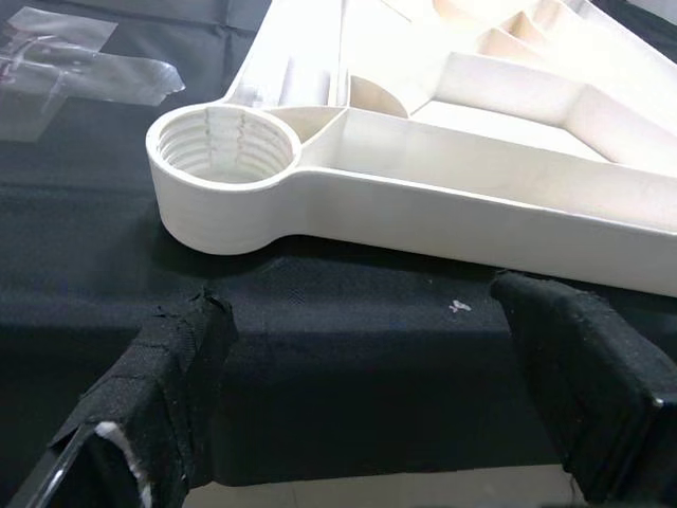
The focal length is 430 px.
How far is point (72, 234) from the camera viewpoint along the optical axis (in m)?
0.171

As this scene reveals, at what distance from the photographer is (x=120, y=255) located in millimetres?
170

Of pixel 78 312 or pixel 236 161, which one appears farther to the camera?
pixel 236 161

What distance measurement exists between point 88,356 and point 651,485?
0.523 feet

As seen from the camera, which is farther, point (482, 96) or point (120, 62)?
point (482, 96)

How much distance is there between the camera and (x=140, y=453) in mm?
62

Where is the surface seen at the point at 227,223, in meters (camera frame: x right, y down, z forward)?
(-0.043, -0.012, 0.158)

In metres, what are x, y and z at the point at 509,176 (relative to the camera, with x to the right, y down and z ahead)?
(0.085, -0.041, 0.219)

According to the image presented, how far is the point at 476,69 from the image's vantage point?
1.010 ft

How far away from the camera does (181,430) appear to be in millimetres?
73

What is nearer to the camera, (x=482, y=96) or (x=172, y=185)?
(x=172, y=185)

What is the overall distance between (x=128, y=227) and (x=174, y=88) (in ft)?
0.401

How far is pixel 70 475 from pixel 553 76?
0.358 meters

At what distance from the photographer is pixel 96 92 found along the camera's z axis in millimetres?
241

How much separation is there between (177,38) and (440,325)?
277 millimetres

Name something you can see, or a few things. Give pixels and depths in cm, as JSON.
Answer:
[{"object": "socket", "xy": [221, 155], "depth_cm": 18.6}]

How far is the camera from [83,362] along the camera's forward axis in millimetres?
149

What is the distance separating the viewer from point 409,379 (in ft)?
0.579
